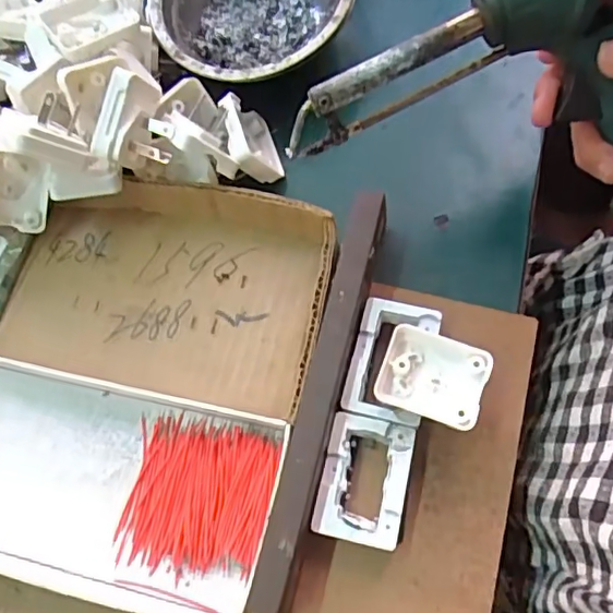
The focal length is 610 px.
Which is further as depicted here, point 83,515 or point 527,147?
point 527,147

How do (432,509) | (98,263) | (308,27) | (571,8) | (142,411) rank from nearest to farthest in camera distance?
(571,8) < (432,509) < (142,411) < (98,263) < (308,27)

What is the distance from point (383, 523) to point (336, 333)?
0.09 metres

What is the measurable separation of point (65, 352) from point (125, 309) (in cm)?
3.9

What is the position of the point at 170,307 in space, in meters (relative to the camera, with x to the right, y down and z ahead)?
(-0.076, 0.000, 0.342)

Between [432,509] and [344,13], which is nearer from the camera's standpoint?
[432,509]

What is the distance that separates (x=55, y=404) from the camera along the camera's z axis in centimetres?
33.0

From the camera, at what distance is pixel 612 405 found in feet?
0.88

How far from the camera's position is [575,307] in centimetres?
36.9

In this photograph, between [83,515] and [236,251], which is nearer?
[83,515]

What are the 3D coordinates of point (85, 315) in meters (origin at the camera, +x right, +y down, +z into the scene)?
(-0.124, 0.005, 0.344)

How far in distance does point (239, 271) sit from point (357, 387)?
9.8 cm

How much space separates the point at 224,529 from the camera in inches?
11.25

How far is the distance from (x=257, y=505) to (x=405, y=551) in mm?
72

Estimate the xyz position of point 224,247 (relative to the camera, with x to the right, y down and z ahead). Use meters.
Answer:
(-0.047, -0.034, 0.350)

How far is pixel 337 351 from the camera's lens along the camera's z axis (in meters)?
0.29

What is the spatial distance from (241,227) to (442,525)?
193mm

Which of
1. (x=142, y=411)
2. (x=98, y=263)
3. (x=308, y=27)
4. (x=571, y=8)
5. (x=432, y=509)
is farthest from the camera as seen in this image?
(x=308, y=27)

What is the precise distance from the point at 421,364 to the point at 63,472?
0.19 m

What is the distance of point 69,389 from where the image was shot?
0.33 metres

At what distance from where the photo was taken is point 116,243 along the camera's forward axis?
1.180 ft

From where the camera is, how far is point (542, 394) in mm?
342

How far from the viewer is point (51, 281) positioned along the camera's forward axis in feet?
1.16
